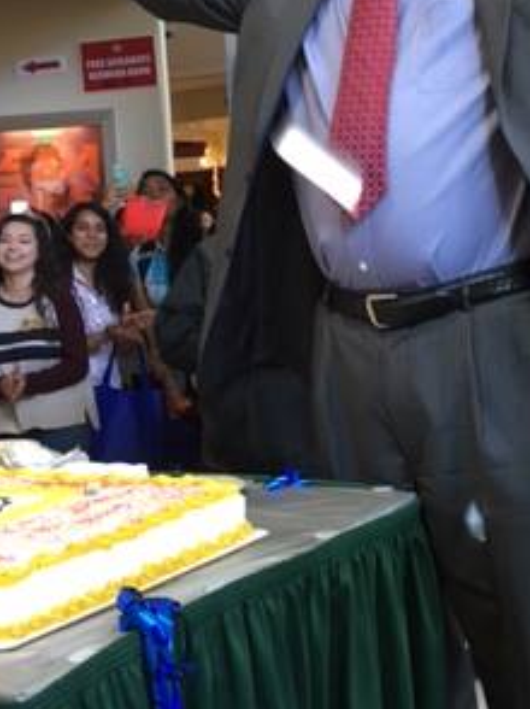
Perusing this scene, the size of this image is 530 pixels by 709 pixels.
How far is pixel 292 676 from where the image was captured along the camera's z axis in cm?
147

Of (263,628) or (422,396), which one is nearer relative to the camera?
(263,628)

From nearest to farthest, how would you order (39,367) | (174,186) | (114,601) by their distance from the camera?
(114,601)
(39,367)
(174,186)

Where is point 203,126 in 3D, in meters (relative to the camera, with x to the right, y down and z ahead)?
(-0.84, -3.12, 17.95)

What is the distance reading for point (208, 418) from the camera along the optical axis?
204cm

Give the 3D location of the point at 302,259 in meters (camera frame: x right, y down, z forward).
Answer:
(0.05, -0.14, 1.94)

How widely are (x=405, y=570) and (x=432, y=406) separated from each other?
0.69ft

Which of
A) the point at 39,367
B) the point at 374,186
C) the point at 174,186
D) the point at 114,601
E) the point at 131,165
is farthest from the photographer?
the point at 131,165

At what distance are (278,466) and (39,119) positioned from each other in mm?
5848

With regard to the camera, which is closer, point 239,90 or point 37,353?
point 239,90

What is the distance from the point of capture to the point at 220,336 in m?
1.93

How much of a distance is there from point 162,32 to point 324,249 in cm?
600

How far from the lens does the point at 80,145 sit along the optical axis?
24.6 feet

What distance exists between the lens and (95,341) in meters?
4.40

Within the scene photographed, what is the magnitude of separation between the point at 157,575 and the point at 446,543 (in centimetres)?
51

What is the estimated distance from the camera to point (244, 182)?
5.99 ft

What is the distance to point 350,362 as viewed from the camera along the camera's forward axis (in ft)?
5.81

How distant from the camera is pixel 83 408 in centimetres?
401

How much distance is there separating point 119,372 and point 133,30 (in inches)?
136

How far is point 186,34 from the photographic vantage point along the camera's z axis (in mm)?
9856

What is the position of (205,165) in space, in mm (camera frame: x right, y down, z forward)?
(-838, -2684, 18641)

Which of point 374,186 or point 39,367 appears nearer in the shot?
point 374,186

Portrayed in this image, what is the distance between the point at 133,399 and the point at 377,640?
9.25ft
